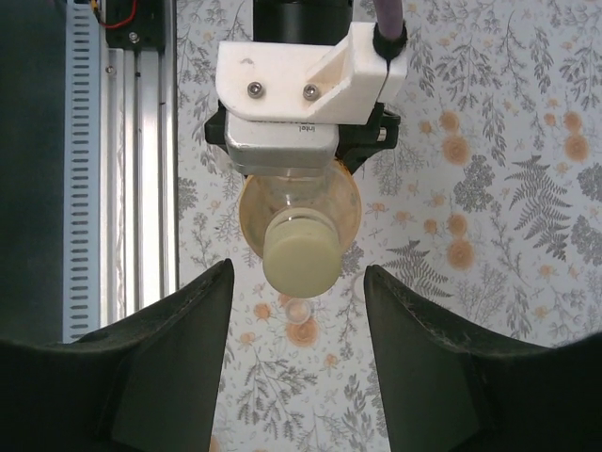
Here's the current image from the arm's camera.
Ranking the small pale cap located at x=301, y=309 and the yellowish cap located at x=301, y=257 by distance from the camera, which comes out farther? small pale cap
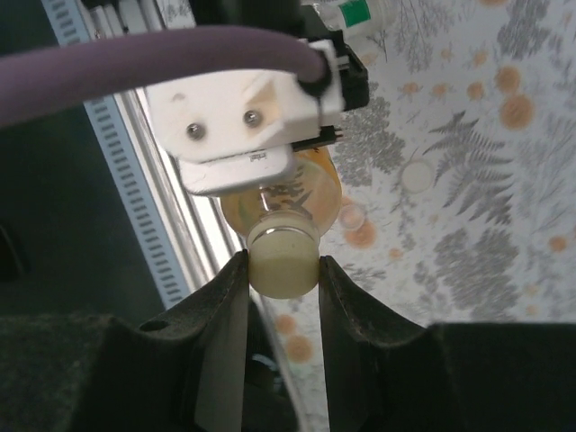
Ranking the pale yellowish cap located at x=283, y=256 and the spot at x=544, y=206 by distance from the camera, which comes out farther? spot at x=544, y=206
